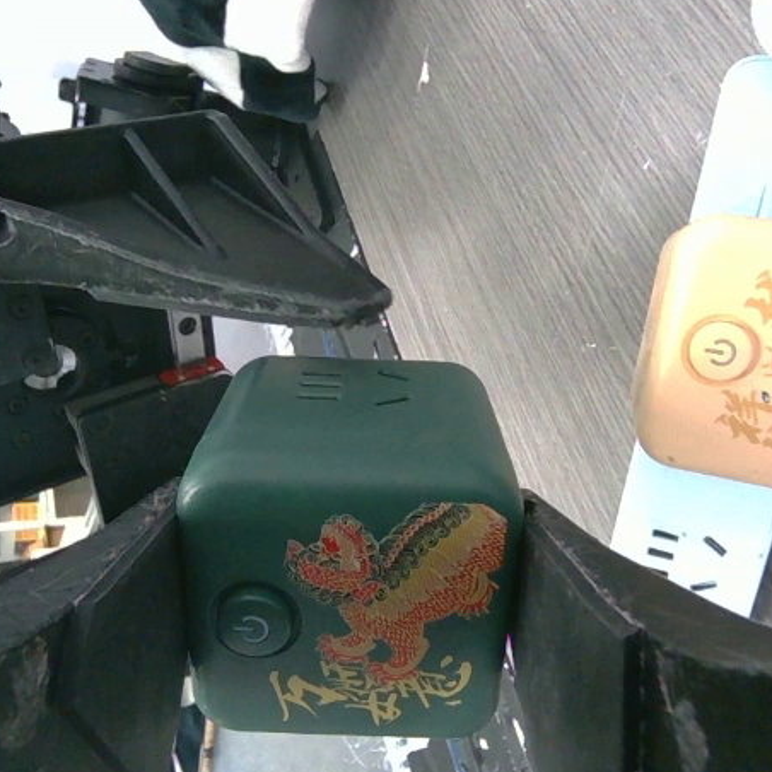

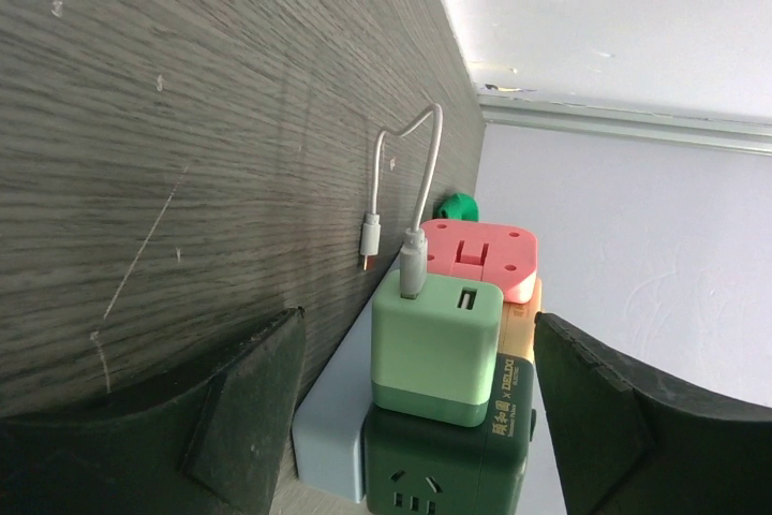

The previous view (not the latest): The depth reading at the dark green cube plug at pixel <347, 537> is 11.4 centimetres.
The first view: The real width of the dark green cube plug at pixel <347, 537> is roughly 5.2 centimetres.
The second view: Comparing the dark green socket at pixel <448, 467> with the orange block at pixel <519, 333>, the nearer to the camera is the dark green socket.
